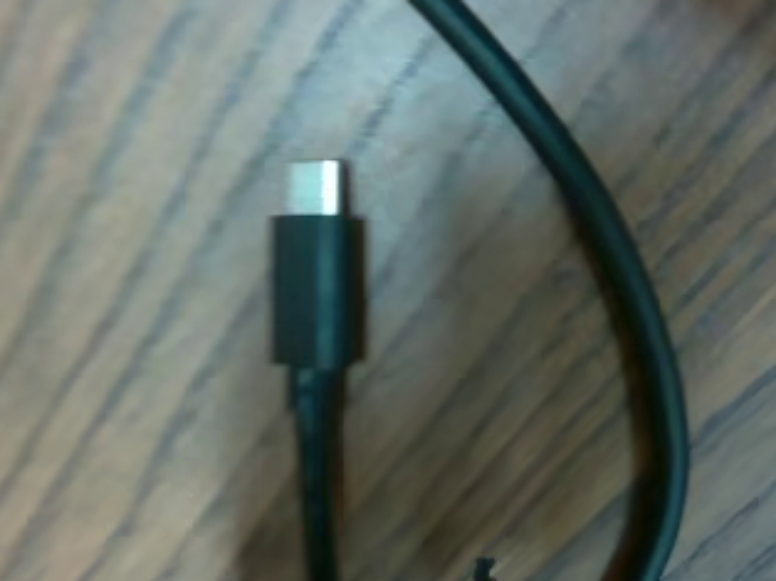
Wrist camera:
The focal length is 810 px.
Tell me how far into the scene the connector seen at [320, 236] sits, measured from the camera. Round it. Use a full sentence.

The connector seen at [320, 236] appears at a camera distance of 11 cm.

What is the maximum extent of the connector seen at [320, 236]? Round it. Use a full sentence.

The estimated length of the connector seen at [320, 236] is 3 cm.

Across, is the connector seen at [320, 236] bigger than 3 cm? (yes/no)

no

